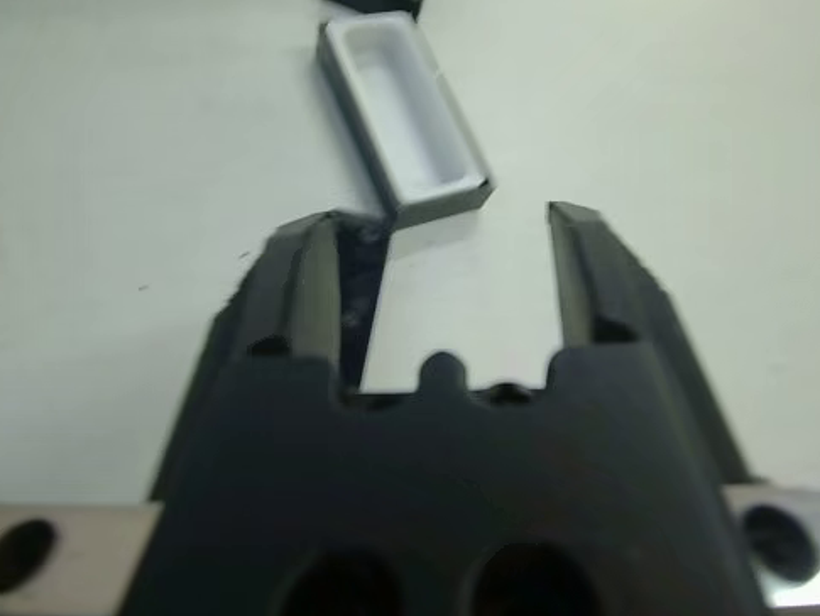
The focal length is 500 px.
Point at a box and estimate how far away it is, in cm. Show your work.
Position in the image: (403, 124)
Edge pixels: (359, 16), (448, 215)
Apparent size = sqrt((448 - 359)**2 + (215 - 16)**2) = 218 px
Physical size ~ 10.7 cm
Depth = focal length * physical size / apparent size = 500 * 10.7 / 218 = 24.5 cm
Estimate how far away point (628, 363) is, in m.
0.06
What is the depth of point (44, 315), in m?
0.17
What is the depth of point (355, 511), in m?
0.05
